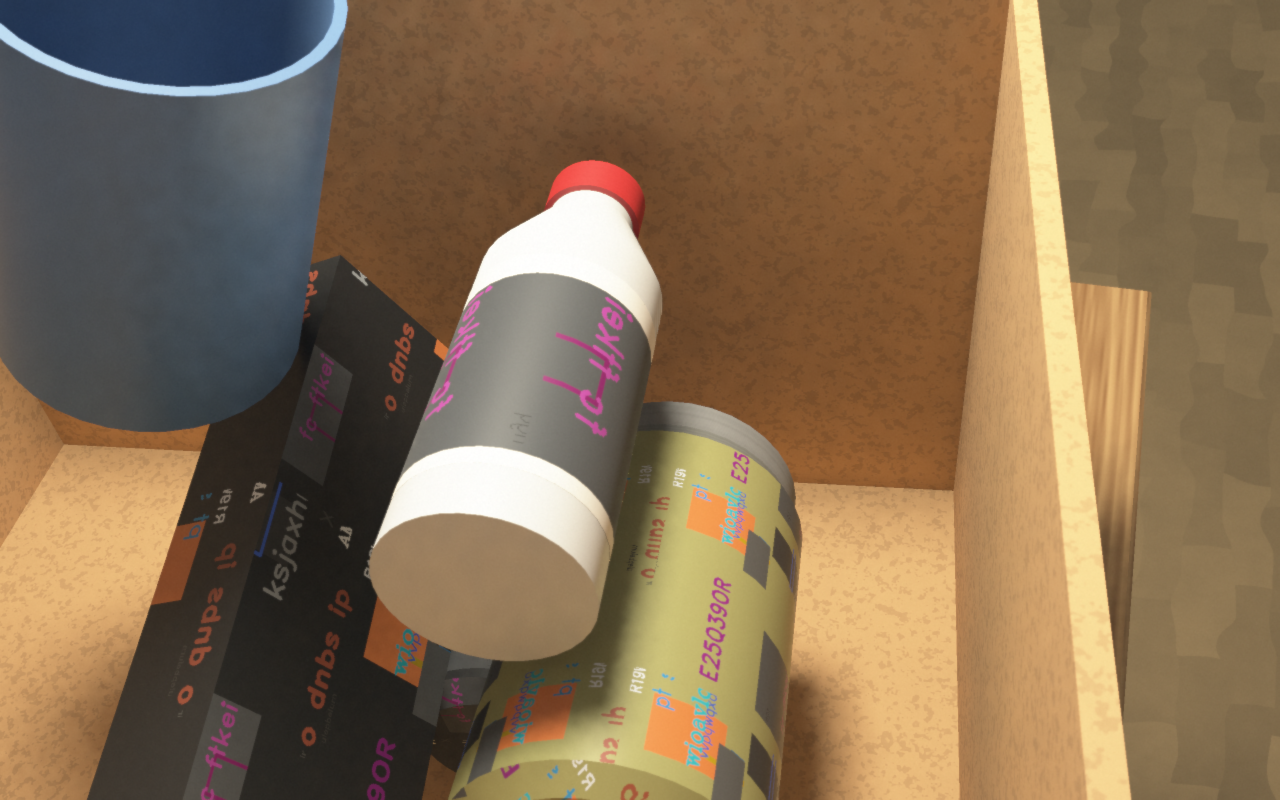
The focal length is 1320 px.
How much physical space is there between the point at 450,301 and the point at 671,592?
7.50 inches

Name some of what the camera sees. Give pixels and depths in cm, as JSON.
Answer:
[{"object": "jar", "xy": [663, 638], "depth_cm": 32.7}]

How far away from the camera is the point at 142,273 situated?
1.023 feet

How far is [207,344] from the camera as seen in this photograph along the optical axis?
13.31 inches

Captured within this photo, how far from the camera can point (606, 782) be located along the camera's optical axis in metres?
0.297

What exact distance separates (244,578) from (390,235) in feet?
0.535

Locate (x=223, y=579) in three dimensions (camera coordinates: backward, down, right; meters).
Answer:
(-0.353, 0.048, -0.111)

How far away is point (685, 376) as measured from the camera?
49.9 centimetres

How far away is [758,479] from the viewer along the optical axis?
1.267ft

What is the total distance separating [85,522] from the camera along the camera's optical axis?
553 mm

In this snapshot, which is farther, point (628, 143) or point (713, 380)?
point (713, 380)

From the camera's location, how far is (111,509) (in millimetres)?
557

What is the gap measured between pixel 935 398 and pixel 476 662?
0.645 feet

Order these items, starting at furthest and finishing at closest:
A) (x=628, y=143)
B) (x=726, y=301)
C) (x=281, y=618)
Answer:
1. (x=726, y=301)
2. (x=628, y=143)
3. (x=281, y=618)

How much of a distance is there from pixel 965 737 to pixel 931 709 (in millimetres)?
37

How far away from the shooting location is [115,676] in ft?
1.627

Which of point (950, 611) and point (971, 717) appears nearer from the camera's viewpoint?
point (971, 717)

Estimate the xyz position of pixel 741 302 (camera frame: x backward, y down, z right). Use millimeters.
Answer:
(-469, -35, 36)
